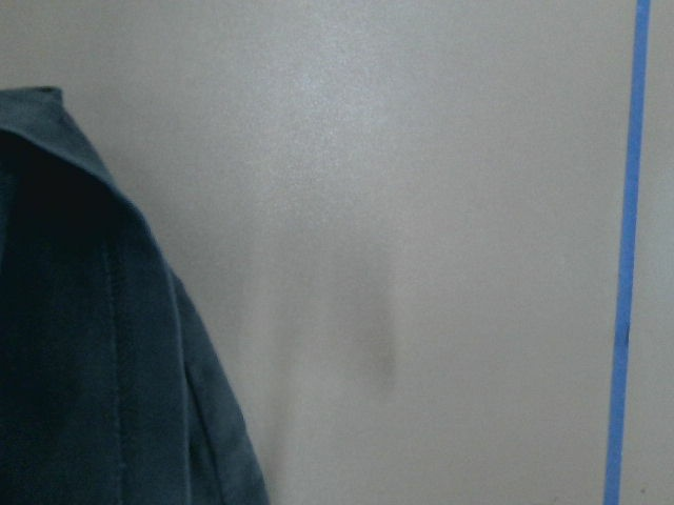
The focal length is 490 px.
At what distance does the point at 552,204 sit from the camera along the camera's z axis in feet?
0.799

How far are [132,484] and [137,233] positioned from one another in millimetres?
80

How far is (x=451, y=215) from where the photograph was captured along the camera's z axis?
22.3 centimetres

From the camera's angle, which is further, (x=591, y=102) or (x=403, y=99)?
(x=591, y=102)

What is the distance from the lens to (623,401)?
247 mm

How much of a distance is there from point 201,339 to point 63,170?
0.230 ft

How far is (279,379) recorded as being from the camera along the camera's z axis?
0.620 ft

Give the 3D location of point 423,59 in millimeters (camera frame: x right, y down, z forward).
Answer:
(40, -89, 226)

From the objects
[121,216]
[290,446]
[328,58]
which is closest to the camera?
[121,216]

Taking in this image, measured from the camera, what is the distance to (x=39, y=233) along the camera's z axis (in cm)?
15.5

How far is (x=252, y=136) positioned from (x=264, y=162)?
0.011 metres

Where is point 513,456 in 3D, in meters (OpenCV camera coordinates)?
(0.080, 0.094, 0.223)

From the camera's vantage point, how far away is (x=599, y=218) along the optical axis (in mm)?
254

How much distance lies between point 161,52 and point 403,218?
118 mm

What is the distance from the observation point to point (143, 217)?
6.27 inches

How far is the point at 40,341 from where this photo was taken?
15.3 centimetres

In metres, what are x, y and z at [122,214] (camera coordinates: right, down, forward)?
(-0.070, -0.012, 0.157)

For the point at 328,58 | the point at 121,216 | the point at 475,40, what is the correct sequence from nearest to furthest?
1. the point at 121,216
2. the point at 328,58
3. the point at 475,40

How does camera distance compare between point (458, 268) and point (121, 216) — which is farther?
point (458, 268)

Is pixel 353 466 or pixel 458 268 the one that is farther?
pixel 458 268

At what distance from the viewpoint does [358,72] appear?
0.700 feet

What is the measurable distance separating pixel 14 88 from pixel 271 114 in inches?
3.46

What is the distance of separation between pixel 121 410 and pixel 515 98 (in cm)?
22.0
